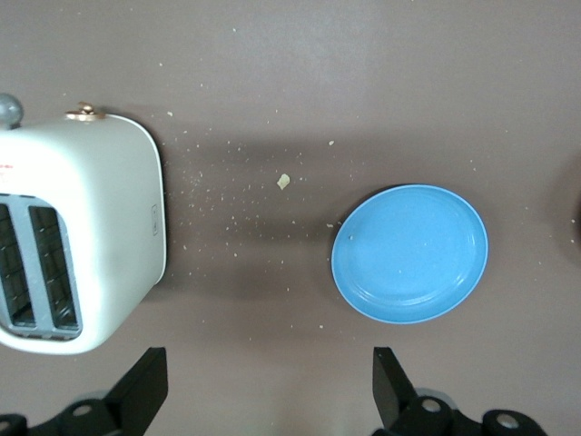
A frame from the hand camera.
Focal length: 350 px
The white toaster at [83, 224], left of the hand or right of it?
left
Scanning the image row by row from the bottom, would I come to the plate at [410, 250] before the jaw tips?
no
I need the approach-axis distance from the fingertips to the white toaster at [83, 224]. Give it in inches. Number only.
5.5
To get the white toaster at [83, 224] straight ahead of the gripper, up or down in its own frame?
up
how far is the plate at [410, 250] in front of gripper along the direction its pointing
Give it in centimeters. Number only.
29.9
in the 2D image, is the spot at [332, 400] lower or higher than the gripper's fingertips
lower
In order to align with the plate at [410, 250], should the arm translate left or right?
right
